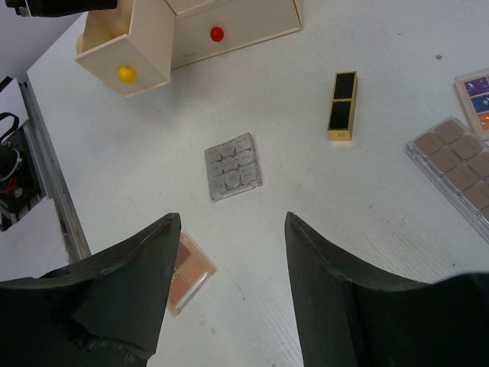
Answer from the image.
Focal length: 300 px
left or right from the jaws to the colourful palette seen at (471, 86): Right.
distance from fingertips to the silver palette seen at (231, 160): 22.1 cm.
the colourful palette seen at (471, 86) approach depth from fingertips: 18.0 cm.
